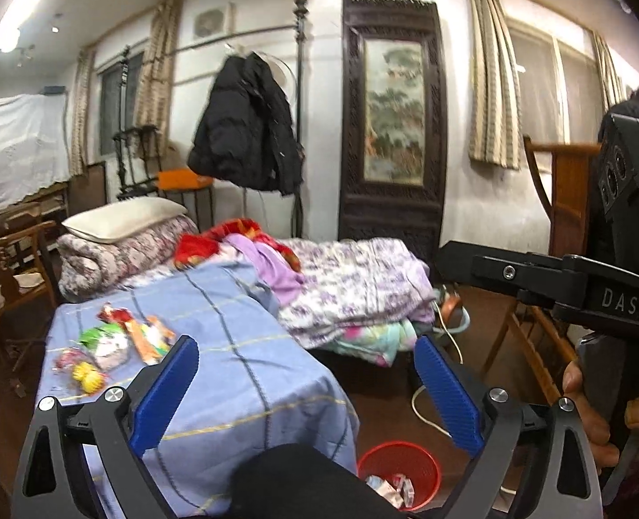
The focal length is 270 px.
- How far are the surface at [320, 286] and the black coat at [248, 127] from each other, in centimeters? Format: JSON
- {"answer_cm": 73.0}
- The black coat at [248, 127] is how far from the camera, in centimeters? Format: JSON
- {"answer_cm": 105.0}
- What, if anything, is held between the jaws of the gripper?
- The gripper is not holding anything between its jaws.
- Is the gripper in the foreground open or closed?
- It is open.
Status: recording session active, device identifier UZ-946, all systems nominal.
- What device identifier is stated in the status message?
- UZ-946
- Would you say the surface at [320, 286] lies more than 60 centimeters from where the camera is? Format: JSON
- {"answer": true}
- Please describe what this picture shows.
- The picture shows a cluttered bedroom with rumpled bedding, a pillow, packaged items on a blue cloth, a hanging black jacket, a carved dark wooden panel and a red bin, viewed from behind a gripper with blue pads.
